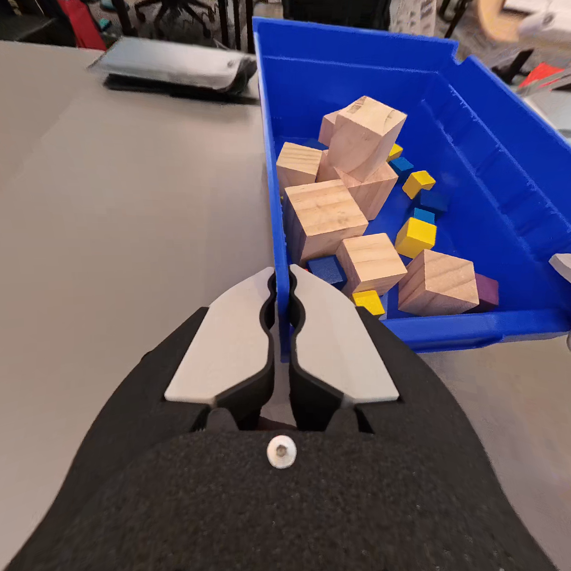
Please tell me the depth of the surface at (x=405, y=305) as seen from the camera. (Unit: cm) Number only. 19.3
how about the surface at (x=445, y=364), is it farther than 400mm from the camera Nope.
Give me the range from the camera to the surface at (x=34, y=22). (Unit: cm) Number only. 59.8
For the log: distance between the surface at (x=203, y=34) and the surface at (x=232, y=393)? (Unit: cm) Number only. 303.8
